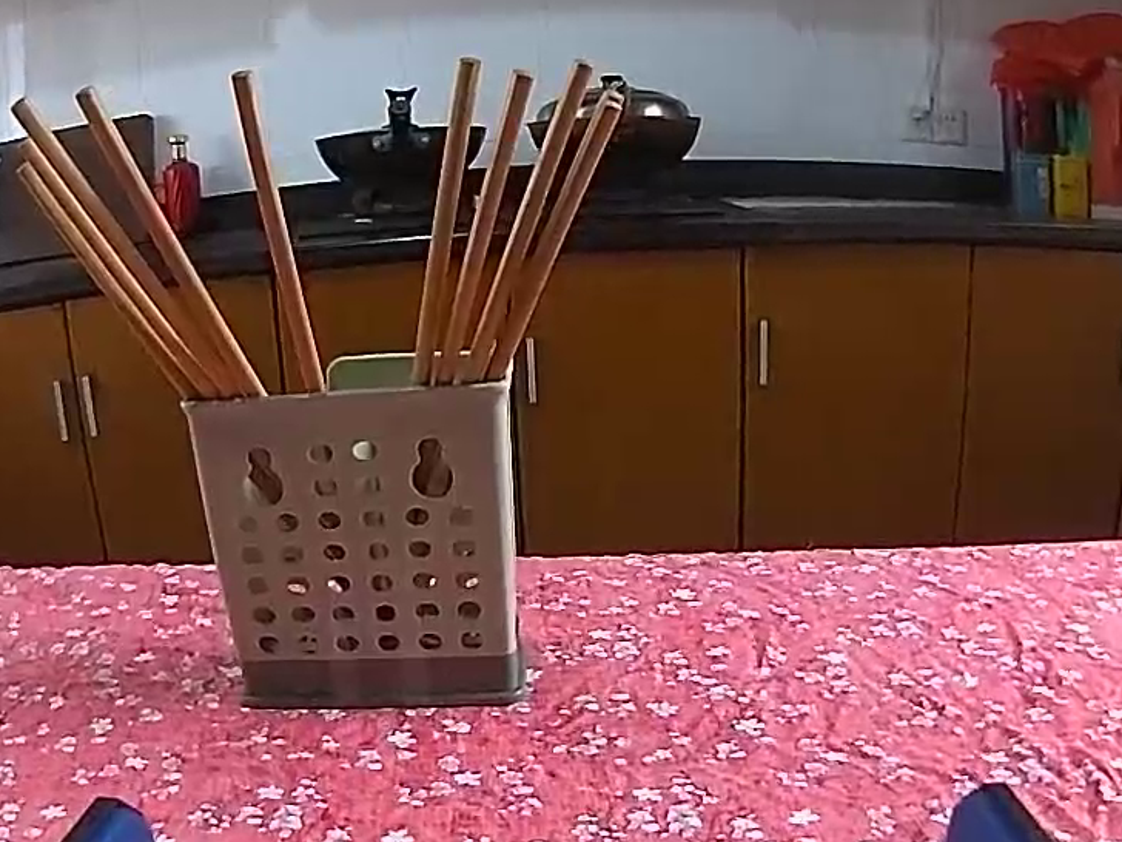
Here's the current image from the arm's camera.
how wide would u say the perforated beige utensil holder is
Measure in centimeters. 12.9 cm
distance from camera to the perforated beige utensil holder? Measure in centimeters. 38.2 cm
